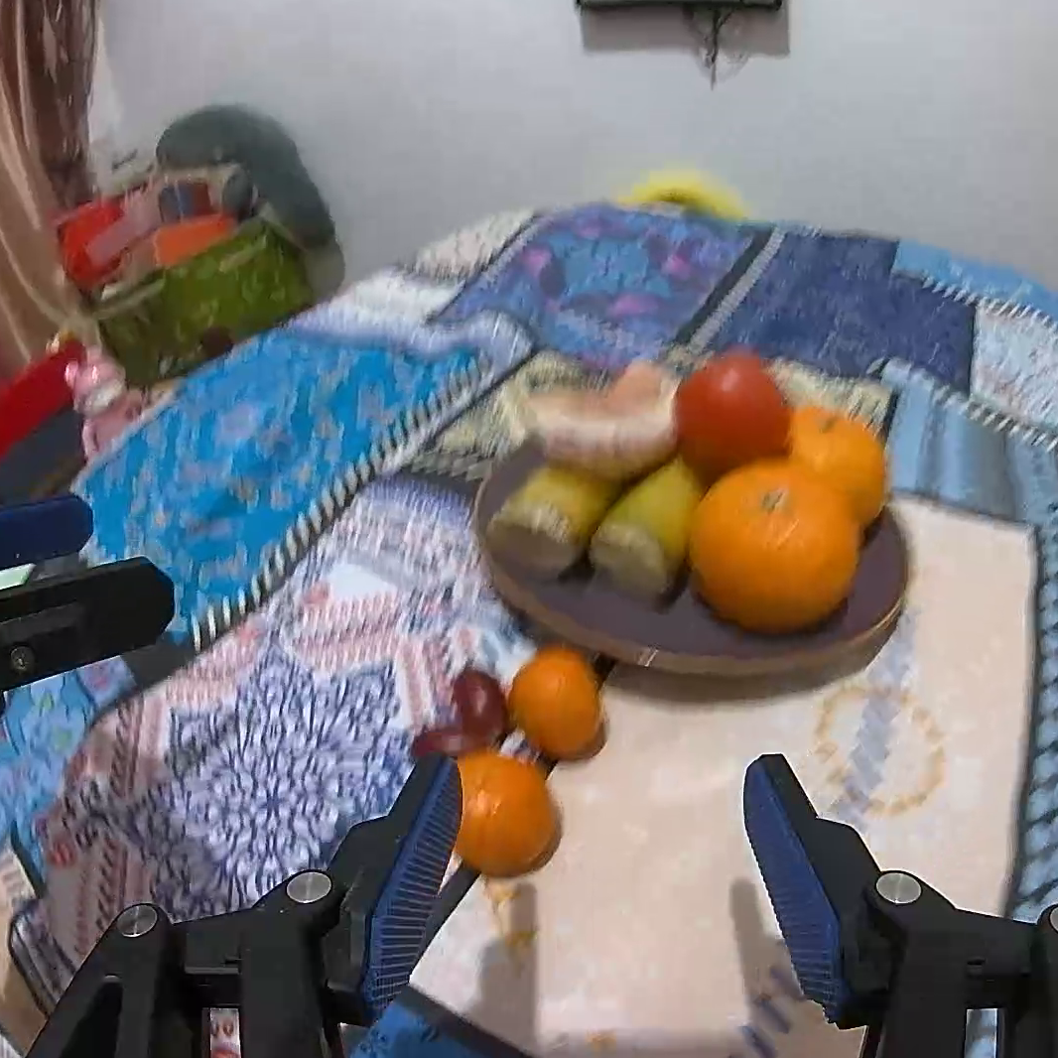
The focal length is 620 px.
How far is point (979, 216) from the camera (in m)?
0.874
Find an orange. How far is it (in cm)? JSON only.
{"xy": [773, 538], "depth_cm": 19.9}
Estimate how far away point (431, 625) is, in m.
0.243
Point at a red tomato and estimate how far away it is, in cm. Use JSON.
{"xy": [734, 417], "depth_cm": 21.7}
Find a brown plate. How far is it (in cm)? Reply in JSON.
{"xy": [564, 600], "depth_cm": 22.9}
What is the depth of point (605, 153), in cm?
101.7
